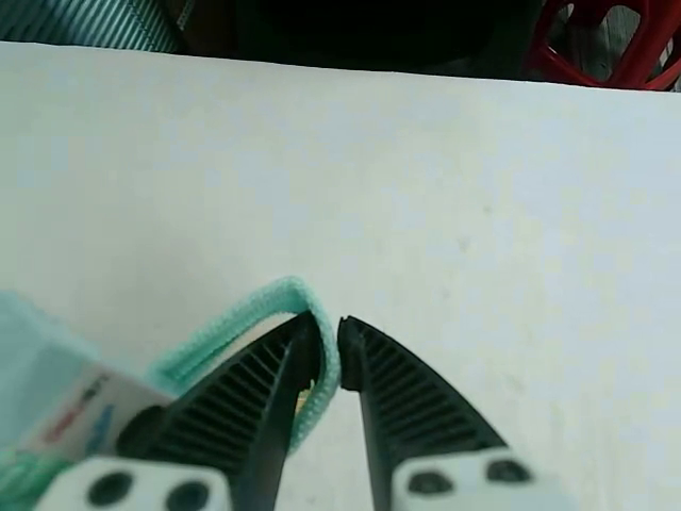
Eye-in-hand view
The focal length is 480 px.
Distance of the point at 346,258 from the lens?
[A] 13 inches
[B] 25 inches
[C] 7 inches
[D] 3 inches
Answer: [A]
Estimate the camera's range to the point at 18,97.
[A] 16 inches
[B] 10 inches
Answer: [A]
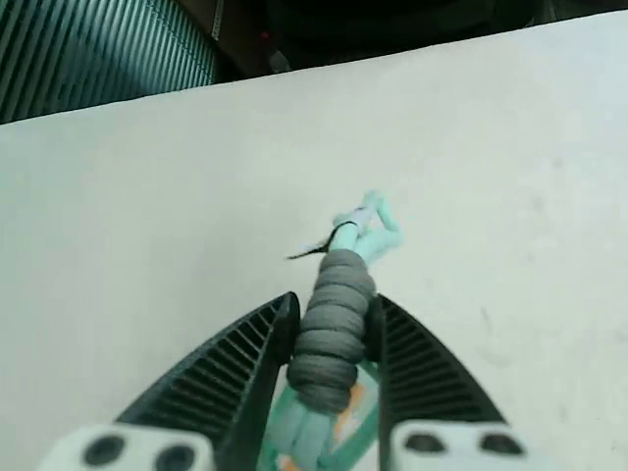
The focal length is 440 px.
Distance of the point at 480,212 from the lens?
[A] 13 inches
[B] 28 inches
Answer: [A]
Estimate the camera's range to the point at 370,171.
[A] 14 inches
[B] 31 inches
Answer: [A]
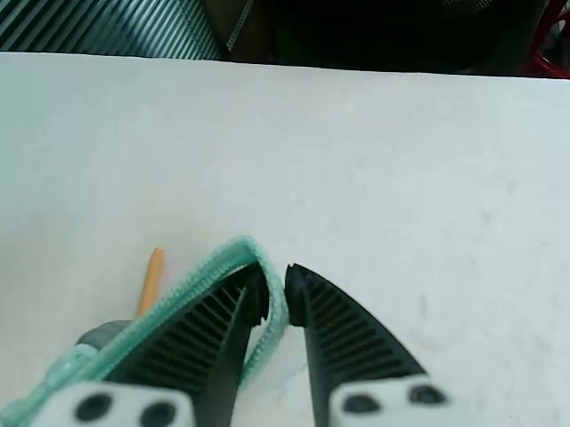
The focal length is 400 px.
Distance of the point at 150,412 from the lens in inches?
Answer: 3 inches.
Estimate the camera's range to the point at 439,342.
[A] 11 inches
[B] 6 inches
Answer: [A]
